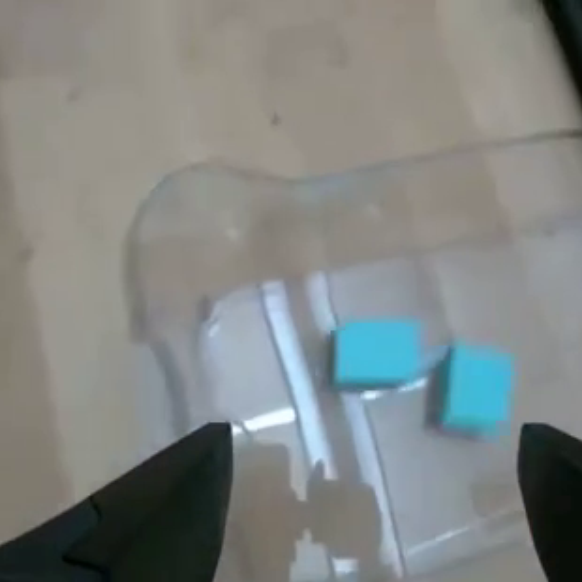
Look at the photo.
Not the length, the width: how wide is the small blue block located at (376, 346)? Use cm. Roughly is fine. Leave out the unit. 4
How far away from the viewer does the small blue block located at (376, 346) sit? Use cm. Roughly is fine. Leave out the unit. 27
